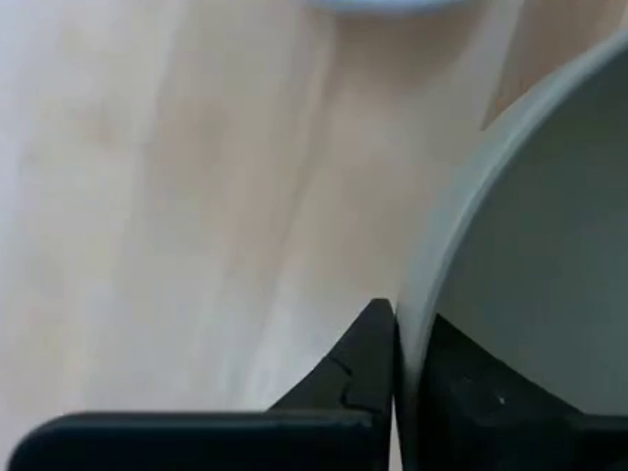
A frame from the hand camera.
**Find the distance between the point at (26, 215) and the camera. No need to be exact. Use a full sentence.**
The distance from the camera to the point at (26, 215) is 20 centimetres.

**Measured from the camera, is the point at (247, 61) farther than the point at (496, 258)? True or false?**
true

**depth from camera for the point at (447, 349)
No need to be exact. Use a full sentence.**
From the lens, the point at (447, 349) is about 8 centimetres away.

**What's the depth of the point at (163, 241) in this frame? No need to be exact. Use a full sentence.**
The estimated depth of the point at (163, 241) from the camera is 20 centimetres.

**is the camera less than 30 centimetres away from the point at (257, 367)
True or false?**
true

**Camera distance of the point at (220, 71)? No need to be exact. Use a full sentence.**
Measured from the camera, the point at (220, 71) is 20 centimetres away.

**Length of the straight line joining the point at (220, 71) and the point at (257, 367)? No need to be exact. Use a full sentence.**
The distance of the point at (220, 71) from the point at (257, 367) is about 13 centimetres.

